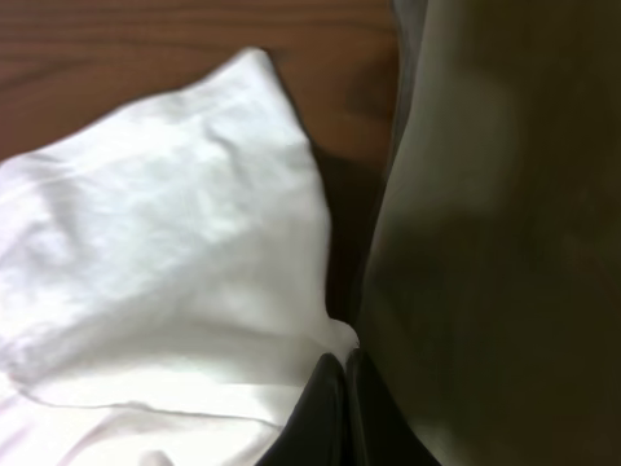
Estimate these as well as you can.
Give the depth of pixel 549,364 relative to the camera. I need it in centimeters. 17.7 cm
Give the depth of pixel 327,166 relative to the camera. I need it in centimeters. 20.0 cm
Give the depth of pixel 349,57 relative to the camera. I need it in centimeters. 20.9 cm
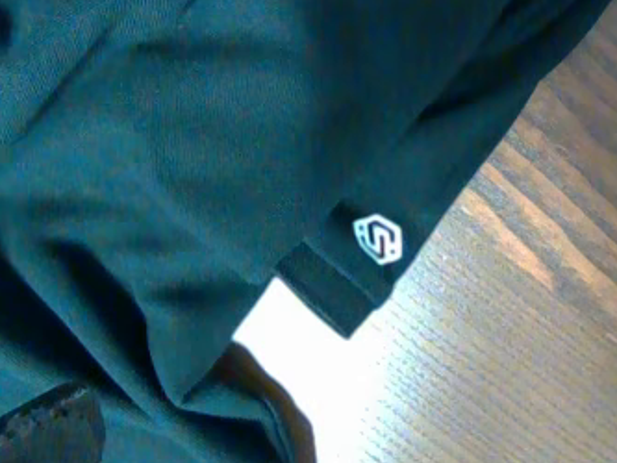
Give the depth of pixel 193,217 relative to the camera. I need it in centimeters. 18.9 cm
Give the depth of pixel 480,234 relative to the camera. I need it in centimeters. 20.8 cm
Give the depth of pixel 345,86 relative to the camera. I need it in centimeters. 17.9 cm
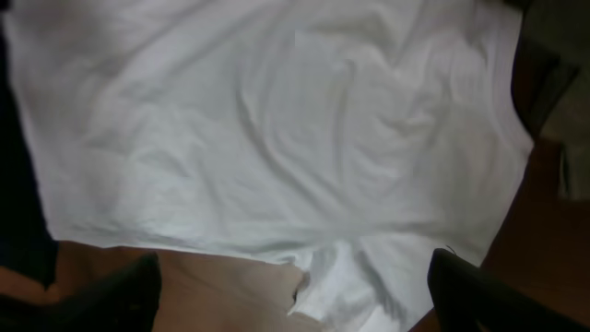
Give the depth of pixel 247,221 relative to the camera. I need it in centimeters. 40.4 cm
Give the depth of pixel 226,125 relative to the camera. I need it in centimeters. 38.6 cm
Give the depth of pixel 123,198 relative to the camera. I need it in centimeters. 44.1 cm
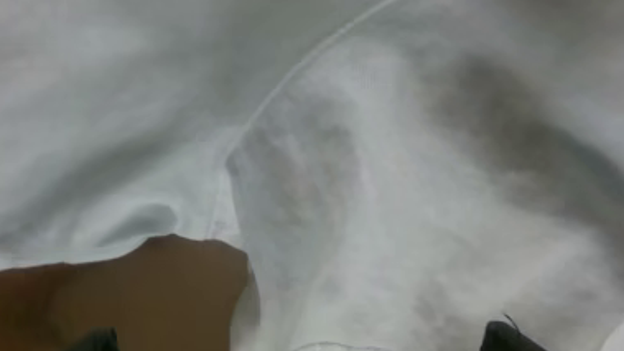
Give the depth of pixel 125,23 relative to the camera. I need it in centimeters. 12.2 cm
Give the depth of pixel 124,102 relative to the camera. I need it in centimeters. 13.3 cm
Give the depth of pixel 73,104 relative to the camera. I need it in centimeters. 13.6 cm
